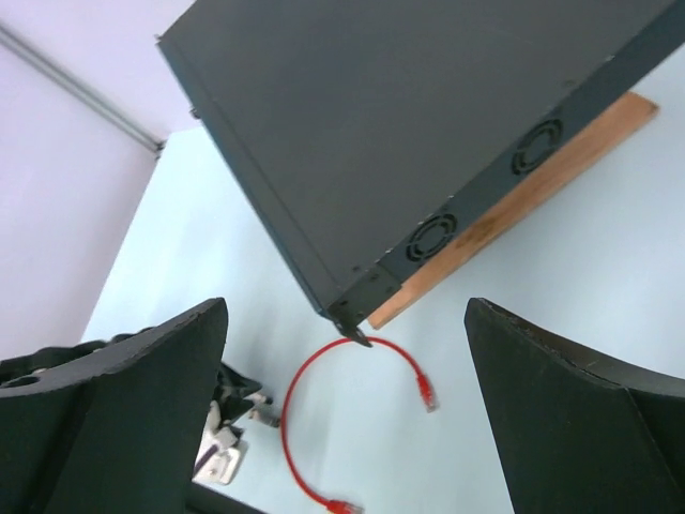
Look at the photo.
Please report how much more distance separates the camera from point column 294, row 466 than from point column 664, row 227. 79 millimeters.
I need to know which of point column 262, row 50 and point column 615, row 176 is farther from the camera. Point column 615, row 176.
Next, the distance between point column 294, row 466 and point column 590, row 293. 415 millimeters.
Distance between point column 615, row 176 and point column 478, row 410 please 330 millimeters.
